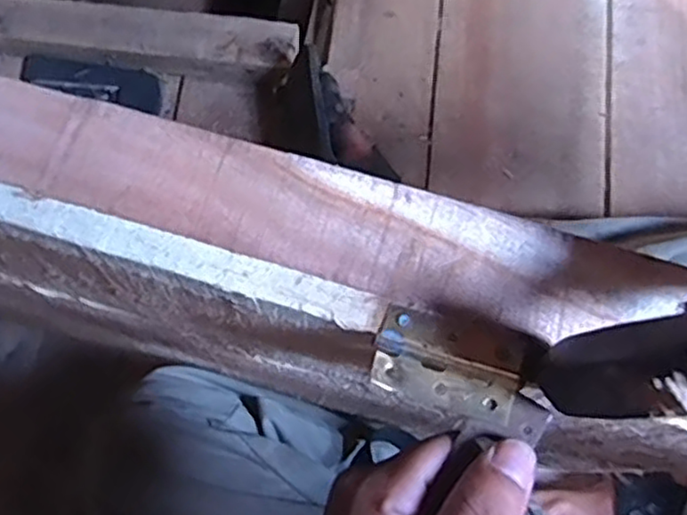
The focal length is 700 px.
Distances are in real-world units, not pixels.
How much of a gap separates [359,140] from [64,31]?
1.089 feet

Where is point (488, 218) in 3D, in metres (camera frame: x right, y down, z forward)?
(0.055, -0.015, 0.271)

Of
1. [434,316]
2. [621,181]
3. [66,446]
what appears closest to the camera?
[434,316]

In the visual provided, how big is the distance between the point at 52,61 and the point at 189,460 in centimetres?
49.7

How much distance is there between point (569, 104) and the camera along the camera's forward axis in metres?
0.731

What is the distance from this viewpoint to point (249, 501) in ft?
1.464

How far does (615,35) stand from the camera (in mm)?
754

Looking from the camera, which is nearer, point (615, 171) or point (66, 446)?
point (66, 446)

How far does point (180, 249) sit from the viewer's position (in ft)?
0.862

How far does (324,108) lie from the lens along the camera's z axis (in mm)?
624

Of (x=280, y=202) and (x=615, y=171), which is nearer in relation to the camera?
(x=280, y=202)

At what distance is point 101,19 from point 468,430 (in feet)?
2.072

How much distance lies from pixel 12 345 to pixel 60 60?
0.306m

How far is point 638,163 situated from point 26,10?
2.120 feet

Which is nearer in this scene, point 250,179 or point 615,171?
point 250,179

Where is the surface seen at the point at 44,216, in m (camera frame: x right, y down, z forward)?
(-0.115, -0.016, 0.264)

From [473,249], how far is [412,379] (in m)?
0.056

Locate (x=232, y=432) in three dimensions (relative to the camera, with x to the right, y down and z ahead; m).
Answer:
(-0.074, 0.117, 0.465)

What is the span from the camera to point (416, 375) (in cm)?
24.9

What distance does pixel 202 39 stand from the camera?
0.710 metres

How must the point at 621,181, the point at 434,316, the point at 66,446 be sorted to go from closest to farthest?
1. the point at 434,316
2. the point at 66,446
3. the point at 621,181

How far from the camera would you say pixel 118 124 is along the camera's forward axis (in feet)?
0.912

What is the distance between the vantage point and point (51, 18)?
0.717 meters
